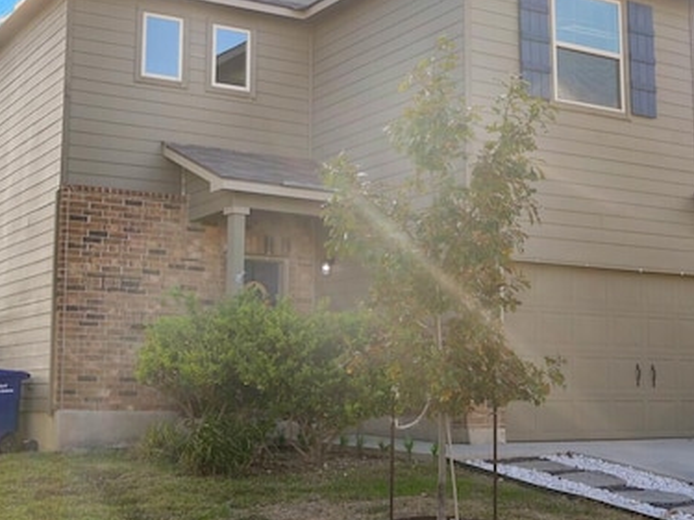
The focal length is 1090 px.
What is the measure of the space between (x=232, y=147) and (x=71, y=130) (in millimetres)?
2237

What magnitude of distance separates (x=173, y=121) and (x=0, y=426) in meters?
4.41

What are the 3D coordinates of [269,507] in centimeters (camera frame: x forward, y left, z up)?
(848, 60, -191)

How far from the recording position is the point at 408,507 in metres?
8.41

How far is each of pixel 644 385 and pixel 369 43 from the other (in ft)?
18.7

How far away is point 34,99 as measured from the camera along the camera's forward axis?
14673 mm

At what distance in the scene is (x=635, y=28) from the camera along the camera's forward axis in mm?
14216

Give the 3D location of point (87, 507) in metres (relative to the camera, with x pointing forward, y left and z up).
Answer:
(8.68, 2.05, -1.96)

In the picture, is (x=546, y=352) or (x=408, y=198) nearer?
(x=408, y=198)

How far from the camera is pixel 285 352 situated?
1054 centimetres

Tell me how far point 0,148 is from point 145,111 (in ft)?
10.2

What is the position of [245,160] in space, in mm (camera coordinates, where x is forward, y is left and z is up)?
(14082, 1322, 1297)

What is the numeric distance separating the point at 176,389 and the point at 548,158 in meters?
5.41

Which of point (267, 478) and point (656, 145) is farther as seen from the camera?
point (656, 145)

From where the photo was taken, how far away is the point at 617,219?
13.8 m

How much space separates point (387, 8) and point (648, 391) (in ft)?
19.5

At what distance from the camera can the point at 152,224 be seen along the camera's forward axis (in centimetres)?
1365

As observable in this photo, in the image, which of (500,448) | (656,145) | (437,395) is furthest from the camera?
(656,145)

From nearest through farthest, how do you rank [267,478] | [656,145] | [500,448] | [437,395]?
1. [437,395]
2. [267,478]
3. [500,448]
4. [656,145]

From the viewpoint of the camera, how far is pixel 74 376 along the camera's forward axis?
1286cm

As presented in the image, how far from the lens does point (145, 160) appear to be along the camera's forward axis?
1394 cm

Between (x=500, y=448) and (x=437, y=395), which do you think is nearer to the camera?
(x=437, y=395)

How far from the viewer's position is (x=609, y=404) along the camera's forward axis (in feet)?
44.2
